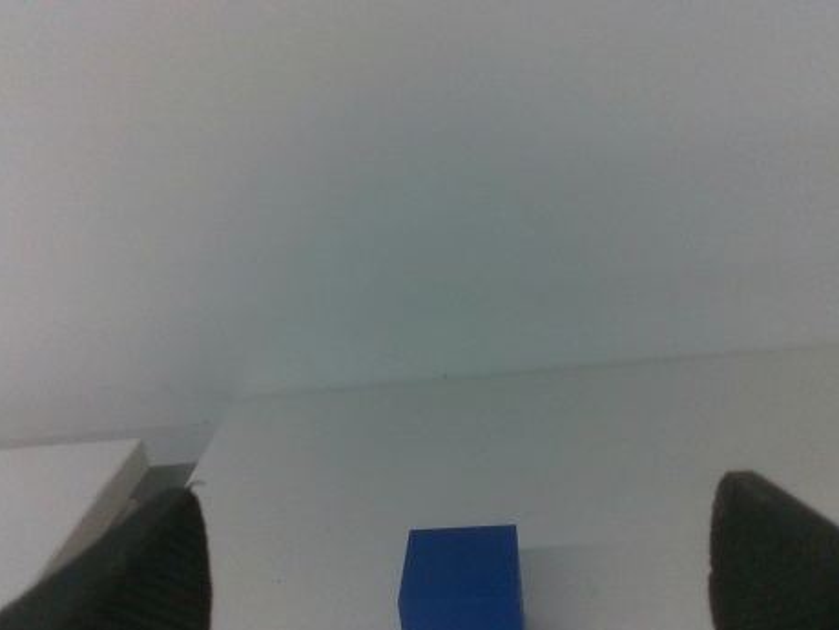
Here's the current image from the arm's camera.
Laterally, the blue cube near <462, 621> lies away from the gripper tips by 0.9 cm right.
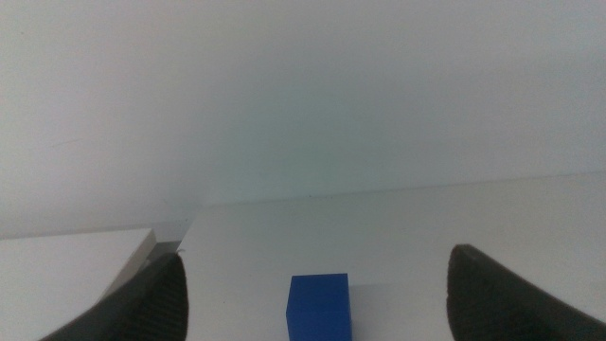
Laterally, the blue cube near <318, 312> lies away from the gripper tips by 0.9 cm right.
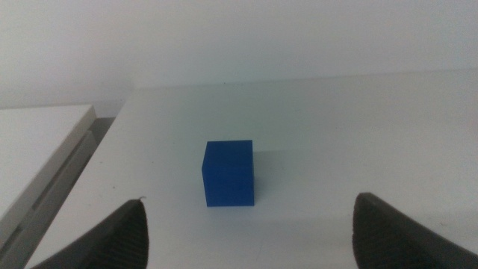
Laterally, the blue cube near <228, 167> lies away from the gripper tips by 1.4 cm left.
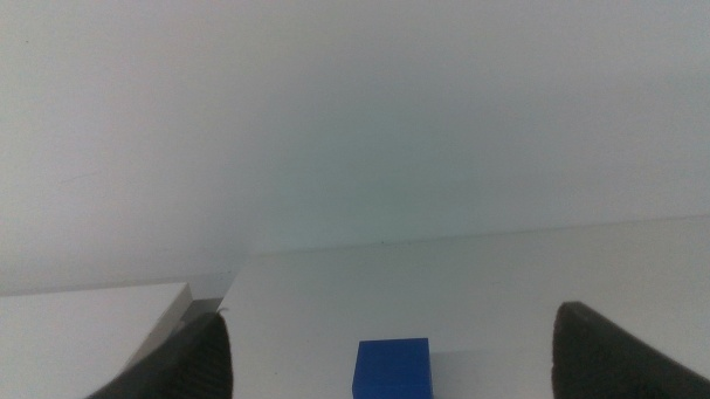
Laterally, the blue cube near <393, 398> lies away from the gripper tips by 0.9 cm right.
